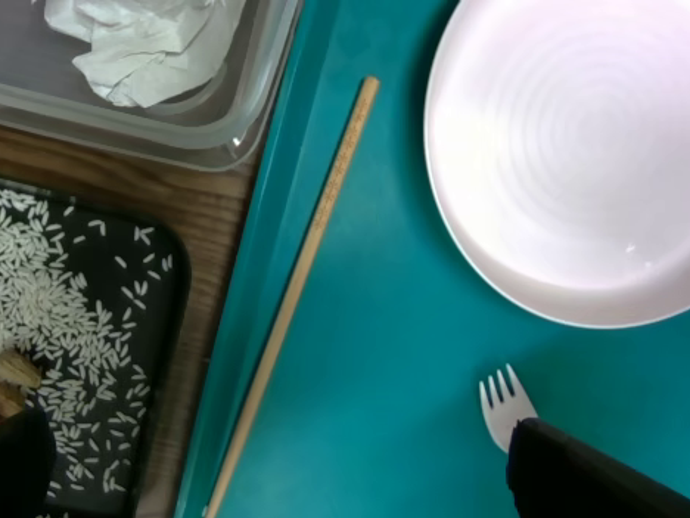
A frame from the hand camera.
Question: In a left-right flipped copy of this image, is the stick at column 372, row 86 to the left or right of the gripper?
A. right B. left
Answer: B

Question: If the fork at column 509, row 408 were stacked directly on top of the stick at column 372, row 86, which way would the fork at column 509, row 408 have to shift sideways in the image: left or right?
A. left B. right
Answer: A

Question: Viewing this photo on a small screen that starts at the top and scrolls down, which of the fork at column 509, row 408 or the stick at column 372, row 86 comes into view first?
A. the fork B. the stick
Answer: B

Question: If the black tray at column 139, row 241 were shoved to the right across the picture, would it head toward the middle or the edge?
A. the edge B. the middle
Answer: B

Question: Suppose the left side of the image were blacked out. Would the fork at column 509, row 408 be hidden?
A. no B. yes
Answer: A

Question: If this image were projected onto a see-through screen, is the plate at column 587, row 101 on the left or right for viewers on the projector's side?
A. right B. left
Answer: A

